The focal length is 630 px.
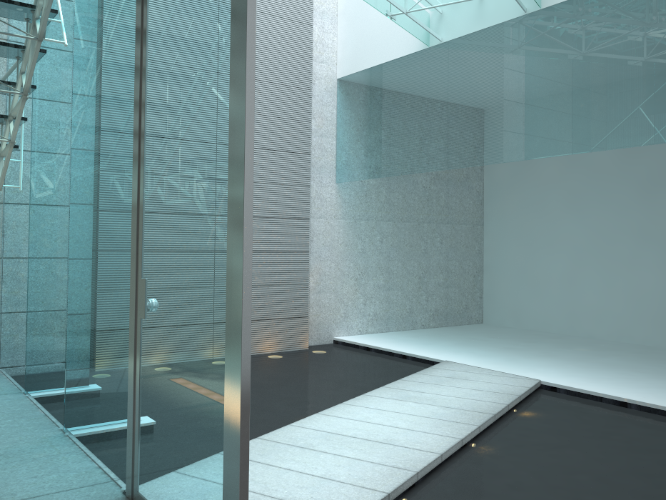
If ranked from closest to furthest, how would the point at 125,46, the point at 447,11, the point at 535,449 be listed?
the point at 125,46 < the point at 535,449 < the point at 447,11

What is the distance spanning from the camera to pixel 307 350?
19.7ft

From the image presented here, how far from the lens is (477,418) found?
3495 millimetres

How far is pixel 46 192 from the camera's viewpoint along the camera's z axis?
3.50 meters

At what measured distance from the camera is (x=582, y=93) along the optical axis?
4256 millimetres

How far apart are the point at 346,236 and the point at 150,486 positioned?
14.9 ft

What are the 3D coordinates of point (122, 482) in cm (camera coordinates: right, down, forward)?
(-80, 88, 241)

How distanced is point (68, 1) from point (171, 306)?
202 centimetres

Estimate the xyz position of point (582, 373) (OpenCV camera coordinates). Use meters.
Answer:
(1.87, 0.92, 4.80)

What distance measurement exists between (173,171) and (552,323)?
5920 millimetres

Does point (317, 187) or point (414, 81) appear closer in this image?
point (414, 81)

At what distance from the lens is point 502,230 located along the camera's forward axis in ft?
25.0

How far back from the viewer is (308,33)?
6.01 m

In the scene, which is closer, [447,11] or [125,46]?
[125,46]

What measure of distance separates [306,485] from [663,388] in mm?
2947

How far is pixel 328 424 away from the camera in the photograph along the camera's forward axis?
332cm

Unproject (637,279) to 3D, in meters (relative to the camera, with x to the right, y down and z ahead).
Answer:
(3.01, 0.29, 6.30)

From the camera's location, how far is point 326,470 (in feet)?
8.70

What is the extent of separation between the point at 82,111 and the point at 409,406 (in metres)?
2.39

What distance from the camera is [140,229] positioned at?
7.47 feet

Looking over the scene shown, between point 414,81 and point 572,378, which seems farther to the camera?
point 414,81

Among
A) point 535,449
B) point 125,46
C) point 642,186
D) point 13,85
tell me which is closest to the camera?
point 125,46

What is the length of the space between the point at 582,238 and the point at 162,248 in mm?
5666
